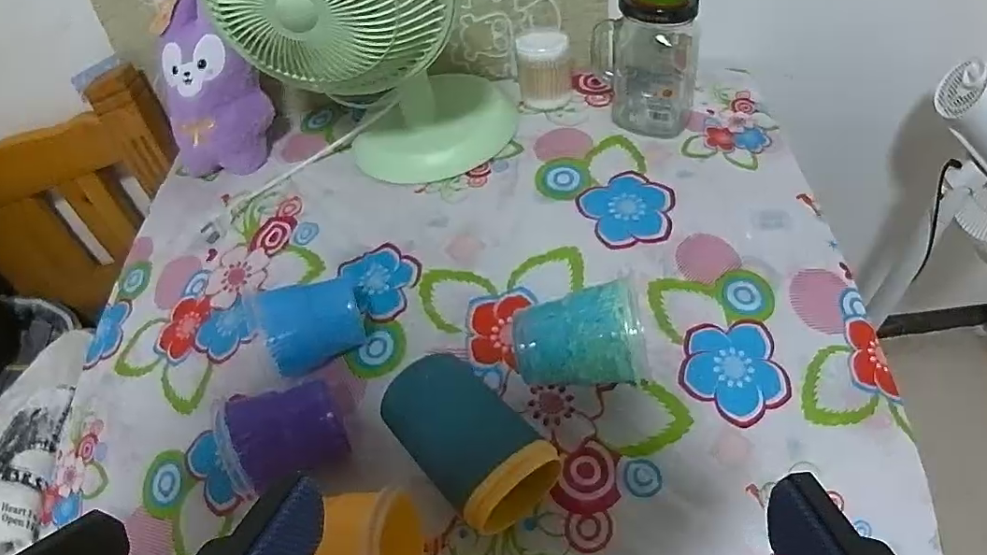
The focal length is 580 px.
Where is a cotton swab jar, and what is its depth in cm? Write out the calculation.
Position in the image: (587, 334)
Opposite edges: (514, 348), (644, 327)
Size in the image = sqrt((644 - 514)^2 + (348 - 327)^2) = 132 px
True size: about 8.4 cm
Depth = focal length * true size / size in the image = 580 * 8.4 / 132 = 36.9 cm
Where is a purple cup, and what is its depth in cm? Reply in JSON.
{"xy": [276, 436], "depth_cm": 32.0}
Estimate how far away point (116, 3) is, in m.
0.46
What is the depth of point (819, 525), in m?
0.09
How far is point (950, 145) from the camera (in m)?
0.71
